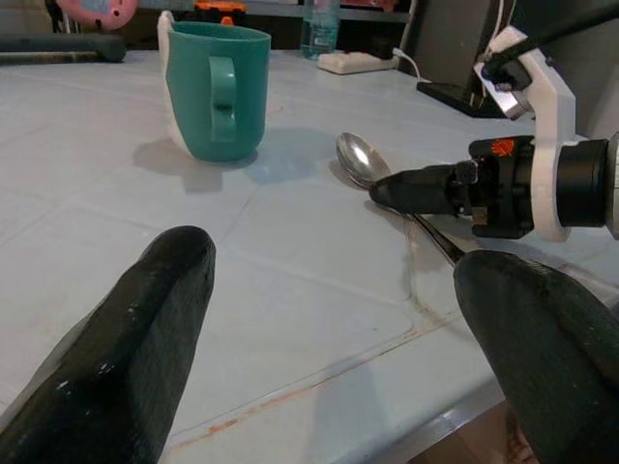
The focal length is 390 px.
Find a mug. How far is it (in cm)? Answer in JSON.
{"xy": [216, 90], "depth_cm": 26.1}
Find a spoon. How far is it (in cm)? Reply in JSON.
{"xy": [360, 157], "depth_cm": 32.0}
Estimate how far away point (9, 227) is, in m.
0.221
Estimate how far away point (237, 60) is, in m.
0.263
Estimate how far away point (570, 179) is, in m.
0.203
